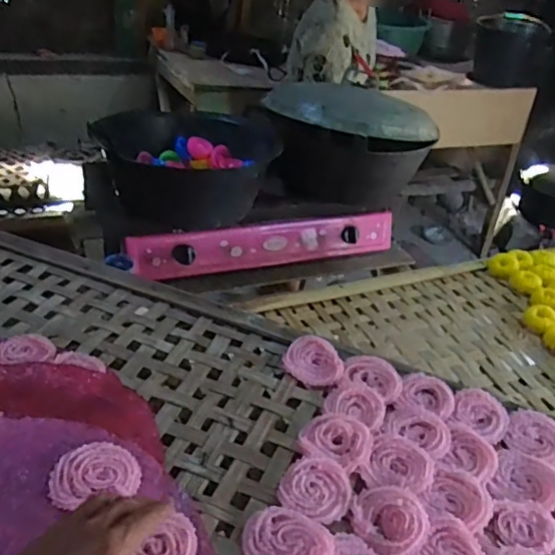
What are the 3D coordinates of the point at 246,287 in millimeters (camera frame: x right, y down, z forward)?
(-71, 22, 1310)

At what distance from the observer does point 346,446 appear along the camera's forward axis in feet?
1.955

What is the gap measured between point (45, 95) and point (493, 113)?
1679mm

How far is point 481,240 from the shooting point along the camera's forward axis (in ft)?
8.621

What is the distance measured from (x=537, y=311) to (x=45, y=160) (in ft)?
5.255

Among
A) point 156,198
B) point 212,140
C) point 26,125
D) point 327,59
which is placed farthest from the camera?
point 26,125

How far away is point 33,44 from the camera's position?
6.501ft

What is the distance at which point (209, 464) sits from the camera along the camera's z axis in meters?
0.569

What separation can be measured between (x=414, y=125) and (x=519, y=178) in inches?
68.66

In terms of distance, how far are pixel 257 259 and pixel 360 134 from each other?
362 mm

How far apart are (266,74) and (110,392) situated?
153.9cm

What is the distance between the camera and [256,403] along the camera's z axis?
2.135 ft

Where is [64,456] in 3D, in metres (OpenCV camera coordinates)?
(-0.198, 0.166, 0.523)

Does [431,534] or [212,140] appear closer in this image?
[431,534]

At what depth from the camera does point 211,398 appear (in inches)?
25.69

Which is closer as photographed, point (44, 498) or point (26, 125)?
point (44, 498)

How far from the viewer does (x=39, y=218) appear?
1.850m

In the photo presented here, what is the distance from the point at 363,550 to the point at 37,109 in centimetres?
202.5

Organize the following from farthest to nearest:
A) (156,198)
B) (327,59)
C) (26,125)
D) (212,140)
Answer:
(26,125) → (327,59) → (212,140) → (156,198)

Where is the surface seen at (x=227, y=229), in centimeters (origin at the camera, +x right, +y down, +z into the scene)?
(-11.1, -10.6, 125.6)

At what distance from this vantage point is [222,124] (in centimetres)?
130.5

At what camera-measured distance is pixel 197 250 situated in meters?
1.243

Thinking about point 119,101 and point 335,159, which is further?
point 119,101
